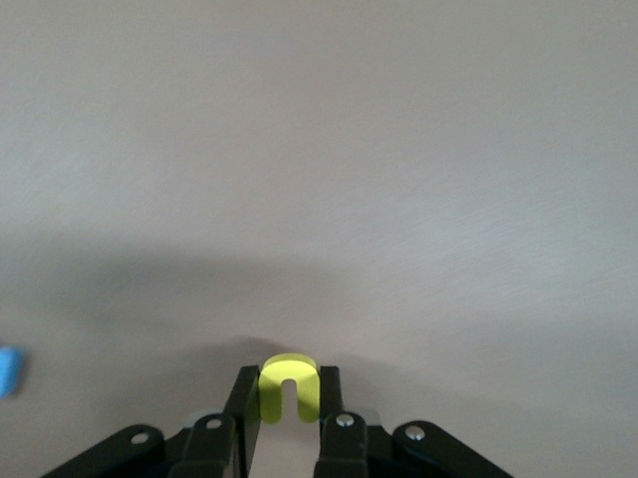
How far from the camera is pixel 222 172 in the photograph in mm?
204

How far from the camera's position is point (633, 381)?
20.0 centimetres

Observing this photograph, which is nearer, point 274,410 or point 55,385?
point 274,410

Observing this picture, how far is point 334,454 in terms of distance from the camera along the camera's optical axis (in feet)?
0.326

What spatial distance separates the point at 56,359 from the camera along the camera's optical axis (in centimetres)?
19.9

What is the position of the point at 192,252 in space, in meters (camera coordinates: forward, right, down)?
(0.202, -0.063, 0.007)

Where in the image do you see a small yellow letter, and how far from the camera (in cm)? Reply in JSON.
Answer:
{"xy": [289, 369], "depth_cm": 15.0}

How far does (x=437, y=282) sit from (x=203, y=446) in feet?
0.443

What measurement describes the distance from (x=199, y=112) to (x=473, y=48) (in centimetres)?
14.4

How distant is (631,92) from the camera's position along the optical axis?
0.684ft

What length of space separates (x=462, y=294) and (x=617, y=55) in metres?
0.147

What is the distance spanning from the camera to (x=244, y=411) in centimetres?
12.7

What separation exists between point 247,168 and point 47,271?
0.367 feet

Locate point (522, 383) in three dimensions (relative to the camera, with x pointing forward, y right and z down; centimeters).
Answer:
(19.9, 9.9, 7.1)

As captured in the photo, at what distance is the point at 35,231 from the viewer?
0.202 meters

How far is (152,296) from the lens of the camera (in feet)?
0.658
